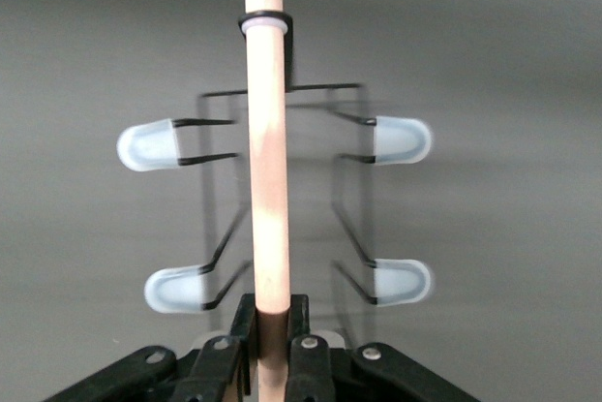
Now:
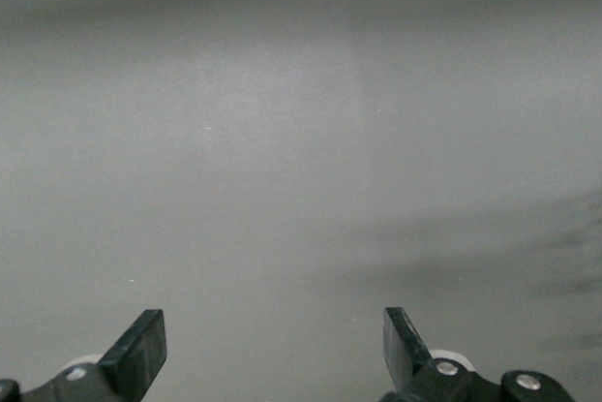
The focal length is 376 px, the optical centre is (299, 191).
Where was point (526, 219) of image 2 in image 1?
[591, 339]
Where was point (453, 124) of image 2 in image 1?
[536, 223]
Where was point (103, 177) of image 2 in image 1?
[90, 217]
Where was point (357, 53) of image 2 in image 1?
[443, 119]
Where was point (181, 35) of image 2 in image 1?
[219, 53]
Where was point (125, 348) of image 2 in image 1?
on the gripper
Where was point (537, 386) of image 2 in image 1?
on the gripper
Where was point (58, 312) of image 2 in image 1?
[15, 366]
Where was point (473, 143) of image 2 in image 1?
[553, 248]
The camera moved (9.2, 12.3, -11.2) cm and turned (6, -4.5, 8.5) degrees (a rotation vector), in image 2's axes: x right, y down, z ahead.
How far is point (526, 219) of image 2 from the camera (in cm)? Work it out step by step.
Match in image 1: (591, 339)
Lens distortion: small
Corrected for the turn = (591, 339) rotated by (-6, 4.5, -8.5) degrees = (681, 346)
Parallax in x = 681 - 526 = 155 px
Pixels from centre = 681 - 299 = 382 px
Depth = (focal length * move right - pixels from centre * move ahead) / parallax = (376 * 9.2 - 382 * (-11.2)) / 155 = (3459.2 - (-4278.4)) / 155 = 7737.6 / 155 = 49.9 cm
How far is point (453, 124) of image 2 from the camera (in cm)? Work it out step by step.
Match in image 1: (536, 223)
Lens distortion: small
Corrected for the turn = (536, 223) rotated by (-6, 4.5, -8.5) degrees = (587, 226)
Parallax in x = 587 - 453 = 134 px
Pixels from centre = 587 - 299 = 288 px
Depth = (focal length * move right - pixels from centre * move ahead) / parallax = (376 * 9.2 - 288 * (-11.2)) / 134 = (3459.2 - (-3225.6)) / 134 = 6684.8 / 134 = 49.9 cm
